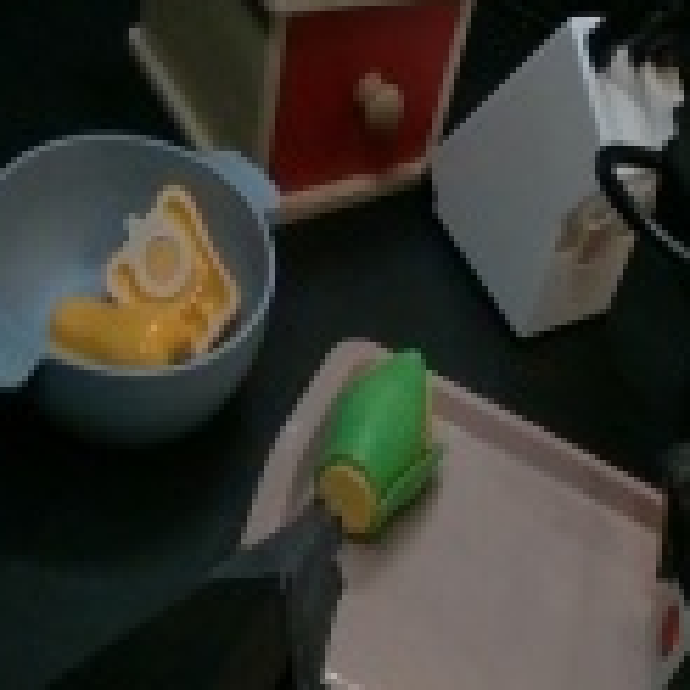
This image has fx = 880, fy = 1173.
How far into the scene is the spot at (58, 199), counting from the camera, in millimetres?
398 millimetres
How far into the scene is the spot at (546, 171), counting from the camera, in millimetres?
436 millimetres
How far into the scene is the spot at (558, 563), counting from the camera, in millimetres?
386 millimetres
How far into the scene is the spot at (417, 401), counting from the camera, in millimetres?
375 millimetres
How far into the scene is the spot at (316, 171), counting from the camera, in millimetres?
485 millimetres
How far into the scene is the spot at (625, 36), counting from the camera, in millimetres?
404 millimetres
